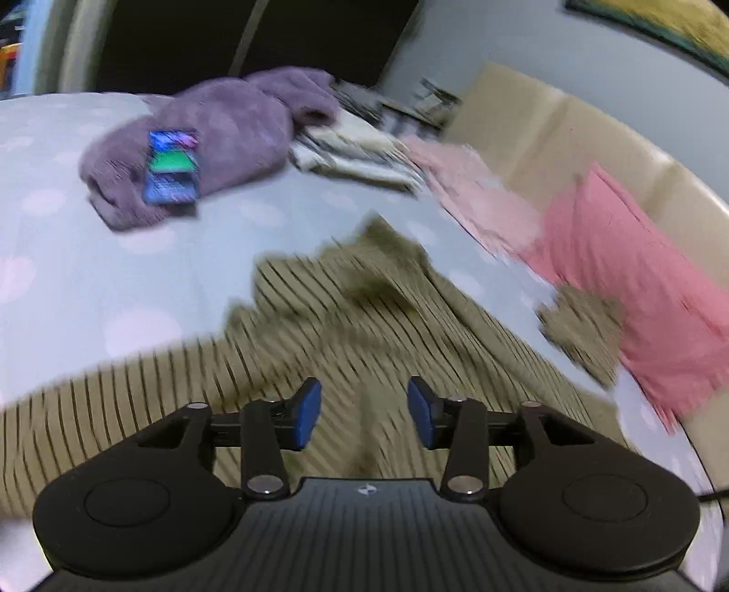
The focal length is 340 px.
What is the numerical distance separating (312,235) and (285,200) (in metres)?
0.094

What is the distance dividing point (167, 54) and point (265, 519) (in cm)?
220.0

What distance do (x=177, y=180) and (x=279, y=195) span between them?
0.568ft

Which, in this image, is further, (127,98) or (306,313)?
(127,98)

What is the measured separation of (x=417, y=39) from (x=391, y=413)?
231.3cm

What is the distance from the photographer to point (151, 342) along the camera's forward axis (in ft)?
0.768

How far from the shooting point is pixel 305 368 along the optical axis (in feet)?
0.860

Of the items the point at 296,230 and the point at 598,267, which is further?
the point at 598,267

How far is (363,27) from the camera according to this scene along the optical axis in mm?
1510

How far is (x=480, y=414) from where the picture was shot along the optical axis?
90 mm

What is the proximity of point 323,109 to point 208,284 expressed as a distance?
0.475 m

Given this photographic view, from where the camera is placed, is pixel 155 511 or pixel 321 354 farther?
pixel 321 354

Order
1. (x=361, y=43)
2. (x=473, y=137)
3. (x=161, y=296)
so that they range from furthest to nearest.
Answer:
(x=361, y=43)
(x=473, y=137)
(x=161, y=296)

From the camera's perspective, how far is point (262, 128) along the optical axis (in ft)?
1.632

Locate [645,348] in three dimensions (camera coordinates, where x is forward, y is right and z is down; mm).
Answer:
(594, 655, 107)

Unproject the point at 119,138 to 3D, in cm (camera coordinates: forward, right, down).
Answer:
(32.1, -33.6, -22.2)

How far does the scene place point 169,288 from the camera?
11.12 inches

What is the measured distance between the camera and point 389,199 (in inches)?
26.56

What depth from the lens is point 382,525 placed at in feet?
0.161

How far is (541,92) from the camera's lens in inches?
34.15

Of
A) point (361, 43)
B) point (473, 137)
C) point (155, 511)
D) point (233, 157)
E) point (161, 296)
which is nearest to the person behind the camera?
point (155, 511)

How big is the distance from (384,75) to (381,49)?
191 mm

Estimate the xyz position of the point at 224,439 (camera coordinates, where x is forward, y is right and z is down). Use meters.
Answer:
(0.085, -0.041, 0.039)
